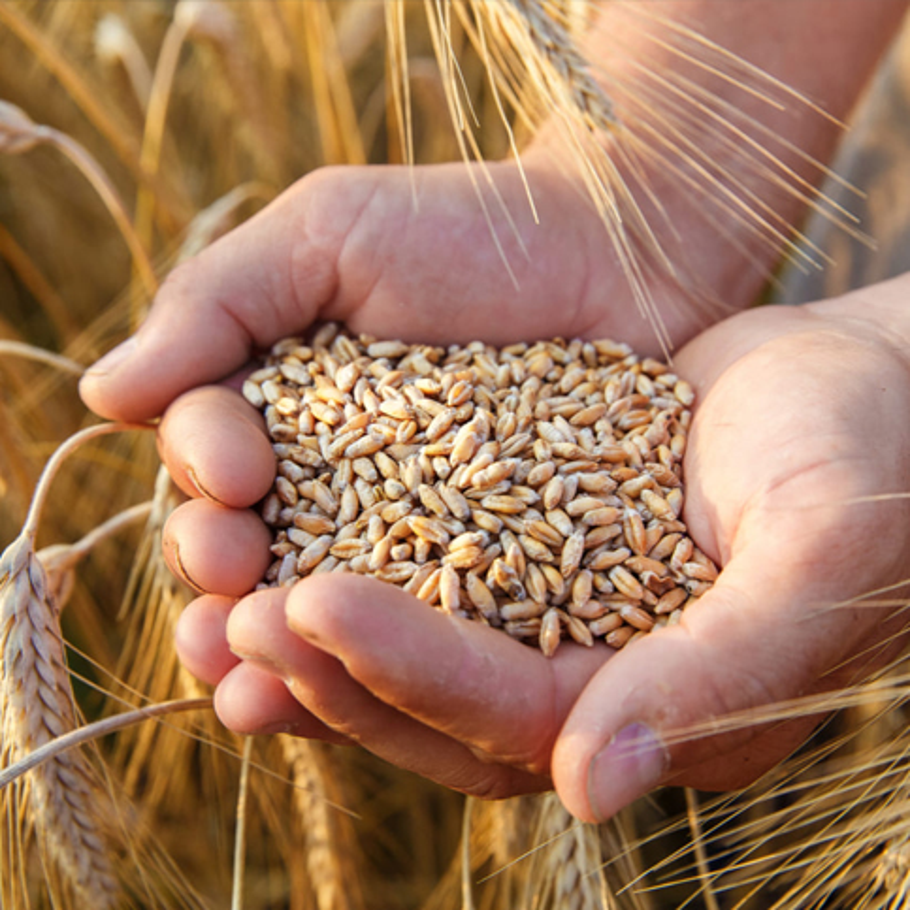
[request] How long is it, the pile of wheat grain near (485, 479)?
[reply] about 100 mm
